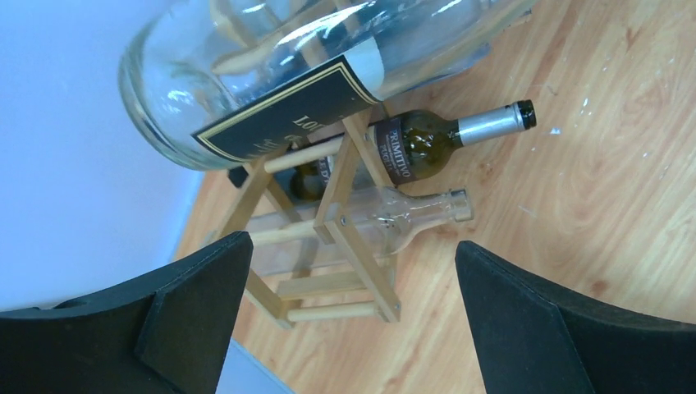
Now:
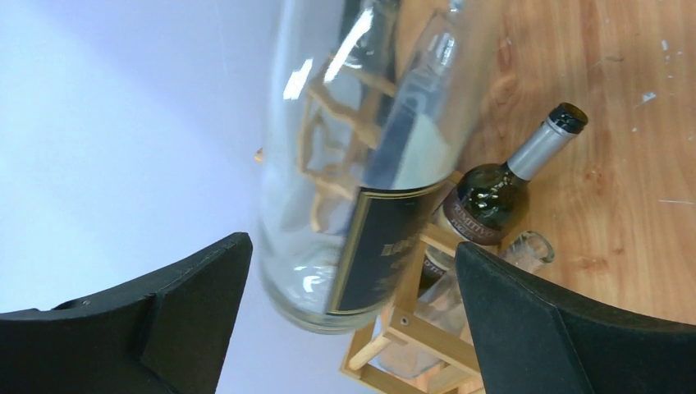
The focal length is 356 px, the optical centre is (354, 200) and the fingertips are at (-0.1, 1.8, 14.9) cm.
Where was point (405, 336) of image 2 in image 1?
[338, 236]
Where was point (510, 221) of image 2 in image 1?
[424, 172]
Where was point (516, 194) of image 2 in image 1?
[444, 153]
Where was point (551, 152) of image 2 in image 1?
[498, 132]
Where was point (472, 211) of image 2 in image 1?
[403, 147]
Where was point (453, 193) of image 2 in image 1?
[393, 121]
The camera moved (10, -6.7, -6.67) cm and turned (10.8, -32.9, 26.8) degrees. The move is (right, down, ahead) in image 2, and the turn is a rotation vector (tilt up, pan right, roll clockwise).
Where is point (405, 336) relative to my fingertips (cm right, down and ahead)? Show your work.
Match in image 1: (338, 236)
Lens distortion: small
Without the rotation = (338, 236) rotated by (-10.8, 32.9, -26.8) degrees = (601, 267)
Shift in x = 601 − 405 = 196 px
Pixels from centre = 601 − 354 = 247 px
Depth = (focal length × move right − pixels from centre × move ahead) ÷ shift = (356 × 10 − 247 × (-6.67)) ÷ 196 = (3560 − (-1647.49)) ÷ 196 = 5207.49 ÷ 196 = 26.6 cm
Right of the camera = (x − centre x) × depth ÷ focal length = (405 − 354) × 26.6 ÷ 356 = 3.8 cm
Down from the camera = (y − centre y) × depth ÷ focal length = (336 − 200) × 26.6 ÷ 356 = 10.2 cm
Offset = (right, down, depth) − fingertips = (3.8, 10.2, 26.6) − (-0.1, 1.8, 14.9) = (3.9, 8.4, 11.7) cm
Between the fingers? no
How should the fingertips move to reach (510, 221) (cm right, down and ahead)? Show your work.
Match in image 1: (424, 172)
Lens distortion: small
Without the rotation = (424, 172) rotated by (-10.8, 32.9, -26.8) degrees = (673, 144)
Shift in x = 673 − 510 = 163 px
Pixels from centre = 673 − 354 = 319 px
Depth = (focal length × move right − pixels from centre × move ahead) ÷ shift = (356 × 10 − 319 × (-6.67)) ÷ 163 = (3560 − (-2127.73)) ÷ 163 = 5687.73 ÷ 163 = 34.9 cm
Right of the camera ≈ 15.5 cm
Down from the camera ≈ 2.0 cm
Offset = (right, down, depth) − fingertips = (15.5, 2.0, 34.9) − (-0.1, 1.8, 14.9) = (15.6, 0.2, 20.0) cm
Between the fingers? no
